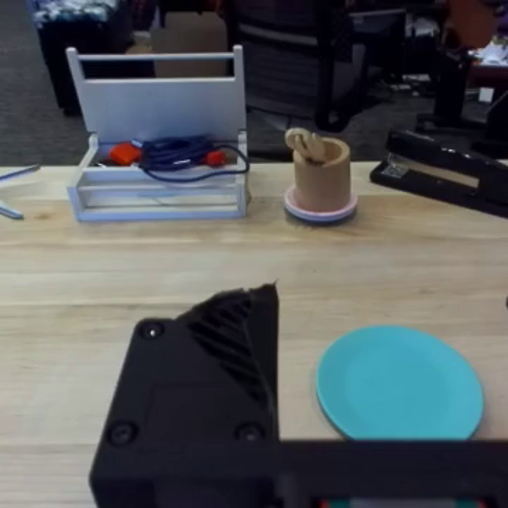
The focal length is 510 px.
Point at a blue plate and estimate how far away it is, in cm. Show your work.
Position in the image: (400, 390)
Endpoints: (316, 382), (479, 382)
Apparent span = 479 - 316 = 163 px
Physical span ≈ 11.5 cm
Distance from the camera = focal length × physical span / apparent span = 510 × 11.5 / 163 = 36.0 cm
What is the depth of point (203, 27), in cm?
298.8
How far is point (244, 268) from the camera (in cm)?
48.5
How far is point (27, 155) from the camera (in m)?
2.690
